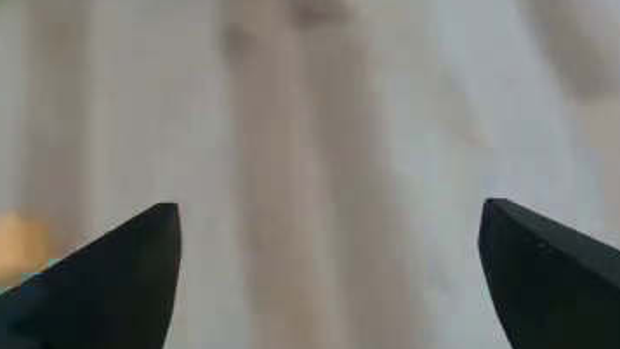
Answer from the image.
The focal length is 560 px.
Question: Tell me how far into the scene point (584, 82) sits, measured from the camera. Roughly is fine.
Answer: Looks like 0.30 m.

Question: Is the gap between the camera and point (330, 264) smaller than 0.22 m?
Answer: nope

